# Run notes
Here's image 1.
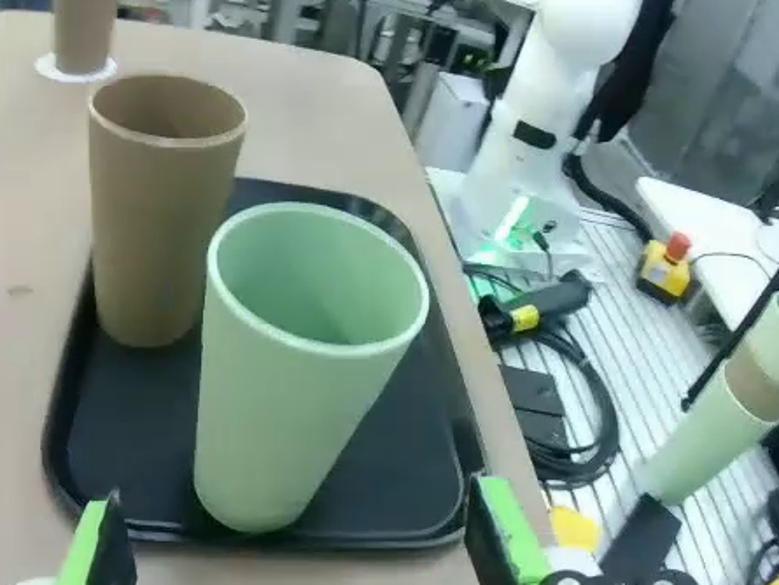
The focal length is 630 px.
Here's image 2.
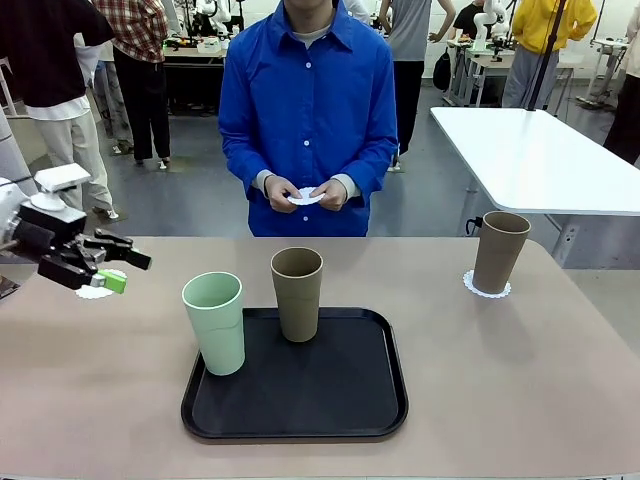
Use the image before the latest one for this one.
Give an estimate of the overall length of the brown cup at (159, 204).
16.5 cm
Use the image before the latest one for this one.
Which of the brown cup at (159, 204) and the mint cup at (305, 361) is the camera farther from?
the brown cup
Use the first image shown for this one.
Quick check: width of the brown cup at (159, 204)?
7.2 cm
